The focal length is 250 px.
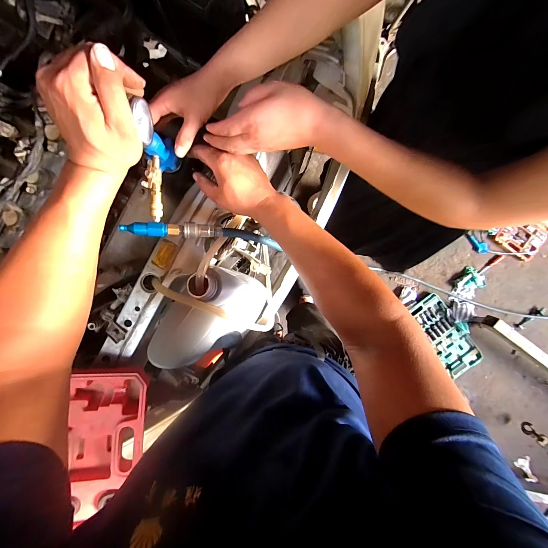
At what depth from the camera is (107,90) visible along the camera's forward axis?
0.235 m

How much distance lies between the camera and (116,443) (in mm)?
448

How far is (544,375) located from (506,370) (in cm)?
16.4

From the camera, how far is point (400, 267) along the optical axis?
918mm

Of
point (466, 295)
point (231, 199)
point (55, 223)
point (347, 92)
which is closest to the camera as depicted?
point (55, 223)

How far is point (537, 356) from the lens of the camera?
1.276 m

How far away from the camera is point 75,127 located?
0.815ft

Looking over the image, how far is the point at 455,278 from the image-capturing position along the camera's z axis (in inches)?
55.57

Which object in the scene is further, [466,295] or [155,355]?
[466,295]

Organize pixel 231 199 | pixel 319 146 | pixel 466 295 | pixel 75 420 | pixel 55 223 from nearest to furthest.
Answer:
1. pixel 55 223
2. pixel 319 146
3. pixel 231 199
4. pixel 75 420
5. pixel 466 295

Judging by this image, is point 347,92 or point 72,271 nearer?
point 72,271

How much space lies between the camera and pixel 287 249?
371mm

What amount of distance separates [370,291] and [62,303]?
35.7 centimetres

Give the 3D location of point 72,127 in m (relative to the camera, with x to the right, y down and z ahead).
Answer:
(-0.205, -0.148, 0.251)

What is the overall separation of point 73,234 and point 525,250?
1.899m

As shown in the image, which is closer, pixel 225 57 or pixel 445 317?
pixel 225 57

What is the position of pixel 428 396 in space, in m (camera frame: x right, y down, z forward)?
(0.150, 0.118, 0.239)

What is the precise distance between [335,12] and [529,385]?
85.09 inches

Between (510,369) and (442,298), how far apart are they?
59.1 cm

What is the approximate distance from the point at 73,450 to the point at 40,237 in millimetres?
437

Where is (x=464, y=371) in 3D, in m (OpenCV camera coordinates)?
(1.142, 0.587, 1.480)

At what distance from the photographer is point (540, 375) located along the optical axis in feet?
4.628

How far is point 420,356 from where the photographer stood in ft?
0.884
